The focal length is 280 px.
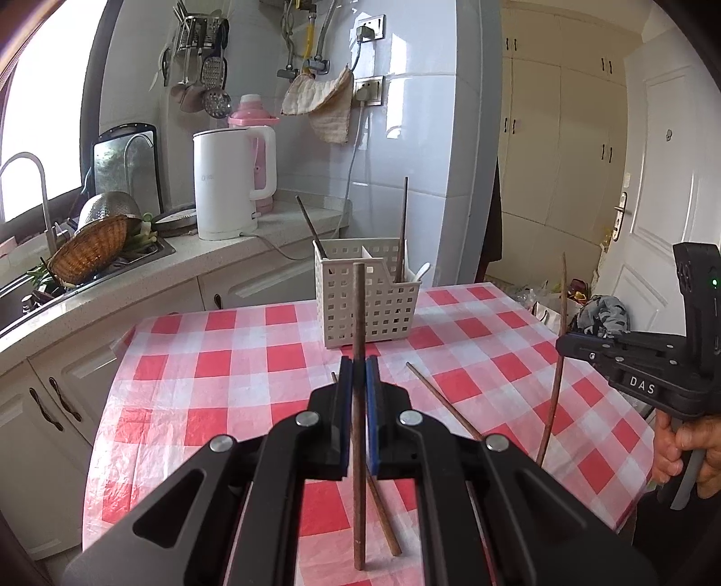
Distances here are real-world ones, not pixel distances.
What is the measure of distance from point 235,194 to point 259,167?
0.099 metres

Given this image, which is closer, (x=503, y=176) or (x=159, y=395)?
(x=159, y=395)

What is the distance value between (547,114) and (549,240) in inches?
41.49

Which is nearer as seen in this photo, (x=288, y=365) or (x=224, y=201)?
(x=288, y=365)

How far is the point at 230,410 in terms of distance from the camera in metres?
0.299

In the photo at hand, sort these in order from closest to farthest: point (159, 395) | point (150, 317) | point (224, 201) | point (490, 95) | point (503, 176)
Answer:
point (159, 395), point (150, 317), point (224, 201), point (490, 95), point (503, 176)

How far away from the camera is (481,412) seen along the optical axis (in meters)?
0.317

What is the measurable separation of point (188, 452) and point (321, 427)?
279mm

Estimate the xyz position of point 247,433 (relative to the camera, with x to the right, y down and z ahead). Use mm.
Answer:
(-129, 157, 274)

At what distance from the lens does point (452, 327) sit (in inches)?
19.10

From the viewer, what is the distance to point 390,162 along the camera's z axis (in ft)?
2.114

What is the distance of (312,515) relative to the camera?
0.200m

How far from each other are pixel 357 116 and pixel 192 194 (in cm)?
58.9

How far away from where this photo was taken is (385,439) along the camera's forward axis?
69 mm

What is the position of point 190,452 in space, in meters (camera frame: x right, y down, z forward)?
(-0.190, 0.175, 0.234)

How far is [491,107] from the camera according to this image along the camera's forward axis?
58.2cm

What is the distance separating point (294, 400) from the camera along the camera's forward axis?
327 mm

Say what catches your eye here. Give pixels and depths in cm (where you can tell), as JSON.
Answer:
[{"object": "white perforated basket", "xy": [374, 311], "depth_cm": 40.3}, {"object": "white kettle", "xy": [225, 180], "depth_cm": 50.5}, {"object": "sink", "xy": [13, 306]}]
